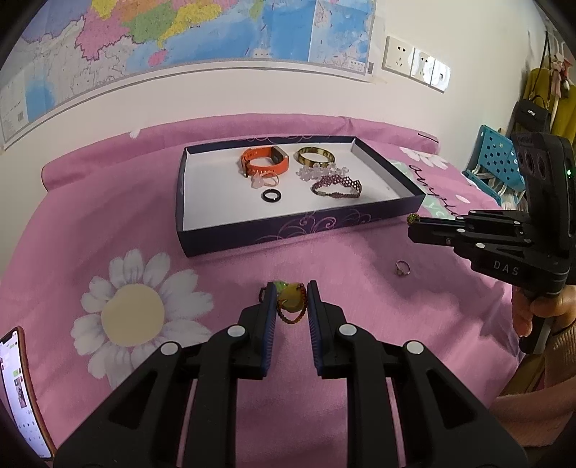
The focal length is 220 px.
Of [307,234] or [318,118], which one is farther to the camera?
[318,118]

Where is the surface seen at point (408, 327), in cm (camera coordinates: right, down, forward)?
(10.1, 8.1, 15.6)

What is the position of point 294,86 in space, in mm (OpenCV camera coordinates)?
(9, -280, 361)

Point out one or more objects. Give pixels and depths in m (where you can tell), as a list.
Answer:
- orange watch (265, 162)
- phone (22, 392)
- purple box lid (288, 230): 0.207 m
- black ring (271, 195)
- gold bangle (316, 156)
- yellow-green charm (290, 301): 0.113 m

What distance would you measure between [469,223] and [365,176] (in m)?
0.20

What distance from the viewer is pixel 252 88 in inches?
13.45

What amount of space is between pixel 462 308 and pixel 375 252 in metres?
0.12

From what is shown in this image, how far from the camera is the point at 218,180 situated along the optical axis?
273 mm

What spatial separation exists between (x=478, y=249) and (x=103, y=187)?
43.9 cm

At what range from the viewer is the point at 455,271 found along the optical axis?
0.20m

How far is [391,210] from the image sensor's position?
0.803 ft

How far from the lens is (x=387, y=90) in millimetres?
406

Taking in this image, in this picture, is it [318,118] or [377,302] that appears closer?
[377,302]

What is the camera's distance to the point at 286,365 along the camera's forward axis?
5.14 inches

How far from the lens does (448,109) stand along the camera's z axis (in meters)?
0.48

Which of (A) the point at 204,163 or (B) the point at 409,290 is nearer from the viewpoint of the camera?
(B) the point at 409,290

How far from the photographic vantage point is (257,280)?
7.04 inches

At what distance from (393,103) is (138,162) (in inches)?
22.02
